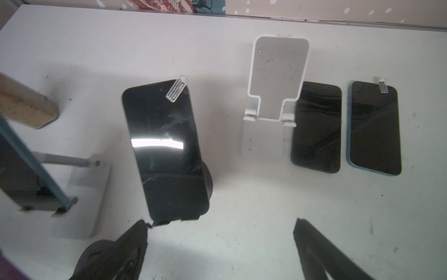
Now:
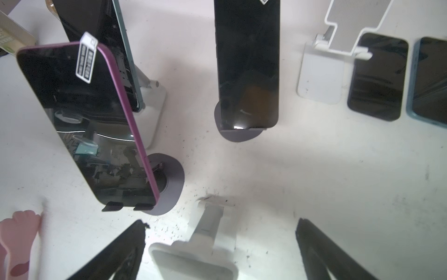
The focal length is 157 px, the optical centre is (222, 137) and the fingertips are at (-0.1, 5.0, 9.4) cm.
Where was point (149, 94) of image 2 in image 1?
[91, 173]
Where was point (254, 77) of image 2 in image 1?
[176, 171]
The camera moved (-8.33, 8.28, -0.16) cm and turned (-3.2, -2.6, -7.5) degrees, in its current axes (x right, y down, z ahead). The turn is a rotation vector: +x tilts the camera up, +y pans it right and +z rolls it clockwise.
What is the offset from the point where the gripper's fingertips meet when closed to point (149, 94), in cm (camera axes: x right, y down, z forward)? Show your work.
In image 1: (91, 173)
Lens distortion: small, but non-square pixels can throw off triangulation
Estimated depth ≈ 27.4 cm
Right of the camera ≈ -12.7 cm
Down from the camera ≈ -7.0 cm
From the fingertips = (right, down, depth) - fingertips = (-12.7, -7.0, 27.4) - (-0.1, 5.0, 9.4) = (-12.6, -12.0, 18.0) cm
If I closed now, would that point be between the fingertips? no
